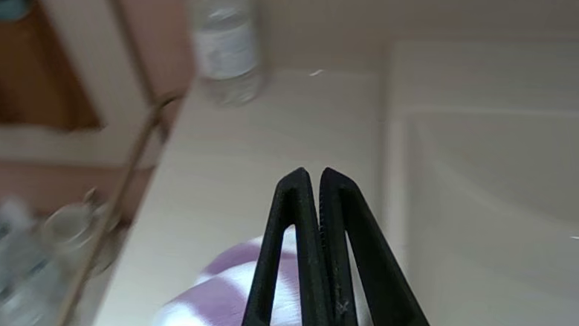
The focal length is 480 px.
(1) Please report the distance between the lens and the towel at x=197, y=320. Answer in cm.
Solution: 24.1 cm
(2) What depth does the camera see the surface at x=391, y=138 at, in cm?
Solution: 41.9 cm
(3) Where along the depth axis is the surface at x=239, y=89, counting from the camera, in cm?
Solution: 57.2 cm
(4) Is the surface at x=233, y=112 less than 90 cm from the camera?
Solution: Yes
